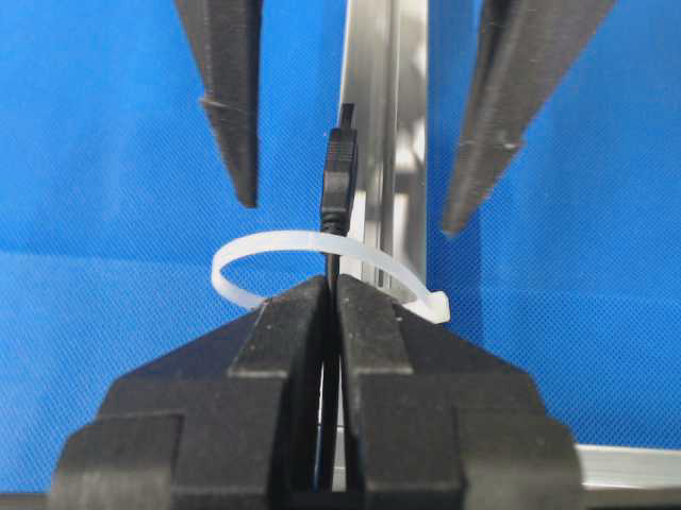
(1) Of pixel x=531, y=311 and the plug near x=342, y=179, which one is farther from the camera?
Solution: pixel x=531, y=311
(2) What is the direct line distance between the plug near x=342, y=179 and pixel x=531, y=311? Answer in cm.
Solution: approx. 8.9 cm
(3) How far away from the viewer does pixel x=25, y=474 sit? Answer in cm.
Solution: approx. 19.7 cm
(4) Okay, how far behind pixel x=142, y=447 does pixel x=413, y=308 sit? Answer in cm.
Solution: approx. 11.3 cm
